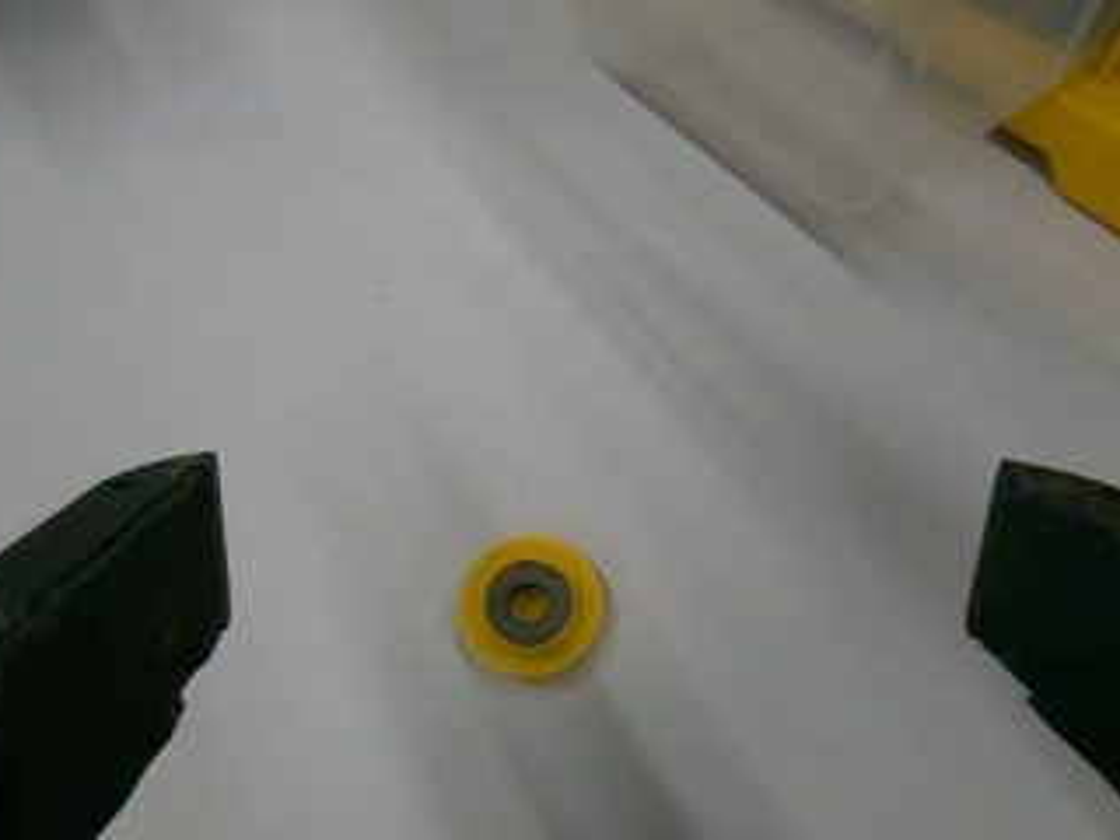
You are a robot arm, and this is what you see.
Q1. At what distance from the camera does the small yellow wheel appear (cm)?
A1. 16.3 centimetres

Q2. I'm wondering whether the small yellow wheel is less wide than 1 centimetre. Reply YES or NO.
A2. NO

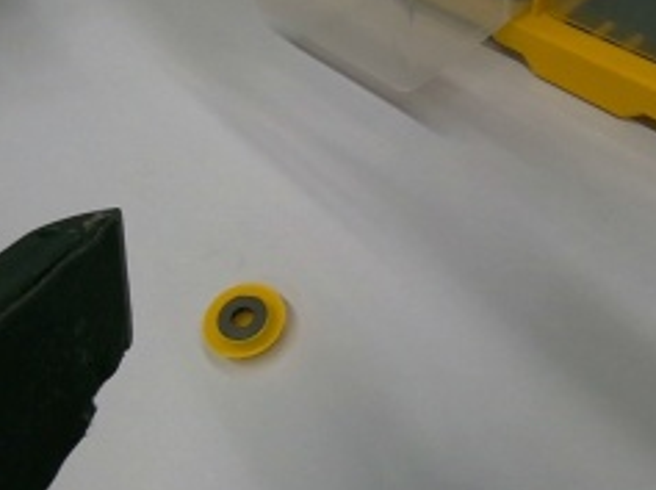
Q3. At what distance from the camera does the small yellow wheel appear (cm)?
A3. 22.0 centimetres

